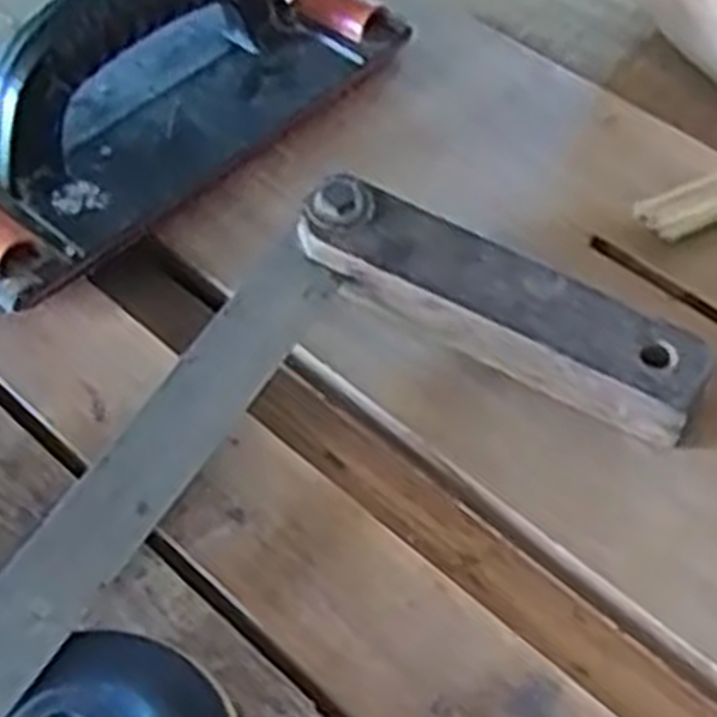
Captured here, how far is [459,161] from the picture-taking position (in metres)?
0.545

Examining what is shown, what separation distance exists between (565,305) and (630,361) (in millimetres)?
31

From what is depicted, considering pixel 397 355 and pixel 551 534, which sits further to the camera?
pixel 397 355

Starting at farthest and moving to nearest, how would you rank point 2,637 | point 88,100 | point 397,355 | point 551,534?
point 88,100 → point 397,355 → point 551,534 → point 2,637

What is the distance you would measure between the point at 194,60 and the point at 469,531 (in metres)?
0.254

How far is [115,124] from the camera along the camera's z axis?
0.520m

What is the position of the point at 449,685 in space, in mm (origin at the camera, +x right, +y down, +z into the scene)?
(27, 98, 362)

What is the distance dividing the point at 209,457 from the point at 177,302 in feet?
0.553

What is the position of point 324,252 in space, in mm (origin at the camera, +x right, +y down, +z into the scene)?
(-12, -37, 436)

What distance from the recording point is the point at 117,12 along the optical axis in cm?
49.1

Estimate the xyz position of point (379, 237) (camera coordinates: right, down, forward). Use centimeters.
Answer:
(0.7, -4.2, 43.4)

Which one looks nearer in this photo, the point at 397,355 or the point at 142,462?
the point at 142,462

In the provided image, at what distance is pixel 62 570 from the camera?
373 millimetres

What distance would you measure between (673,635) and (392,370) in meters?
0.135

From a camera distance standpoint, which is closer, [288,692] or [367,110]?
[288,692]

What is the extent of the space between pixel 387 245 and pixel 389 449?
0.072 meters

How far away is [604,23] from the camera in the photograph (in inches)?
25.20

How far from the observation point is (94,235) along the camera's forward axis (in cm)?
48.8

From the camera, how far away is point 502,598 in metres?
0.401

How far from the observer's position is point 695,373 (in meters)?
0.408

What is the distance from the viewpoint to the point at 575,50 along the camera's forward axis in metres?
0.624

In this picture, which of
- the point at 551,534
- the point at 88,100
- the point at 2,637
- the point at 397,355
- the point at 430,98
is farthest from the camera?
the point at 430,98

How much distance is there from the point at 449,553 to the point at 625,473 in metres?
0.065
